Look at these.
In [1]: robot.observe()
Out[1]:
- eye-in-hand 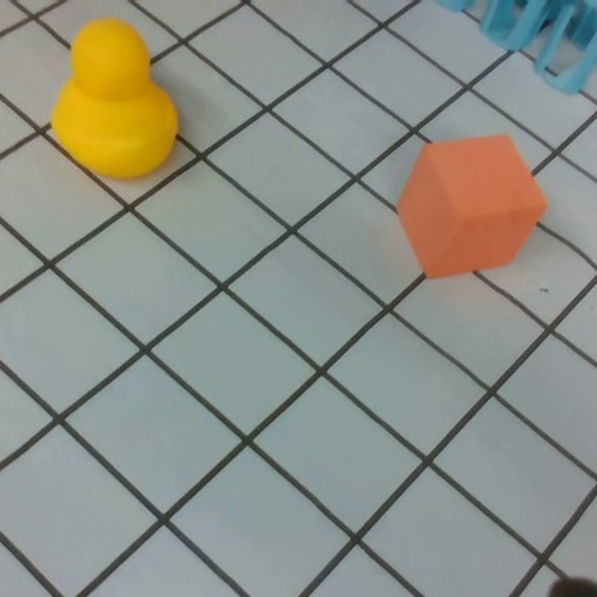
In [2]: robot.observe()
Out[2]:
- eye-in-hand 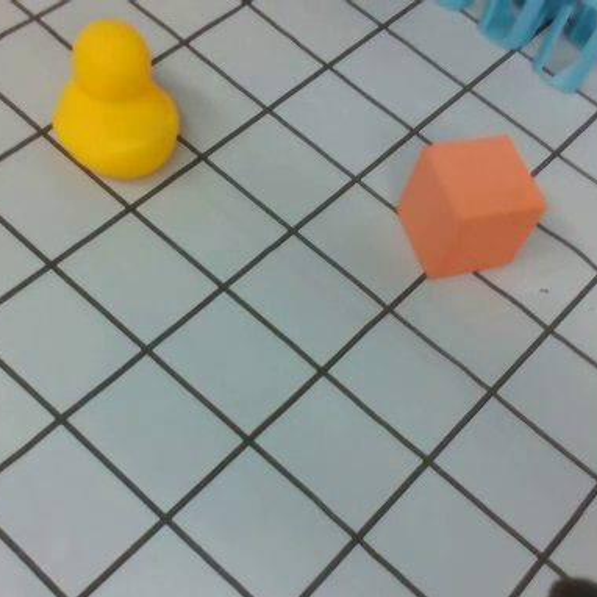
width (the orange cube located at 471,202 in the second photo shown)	54 mm.
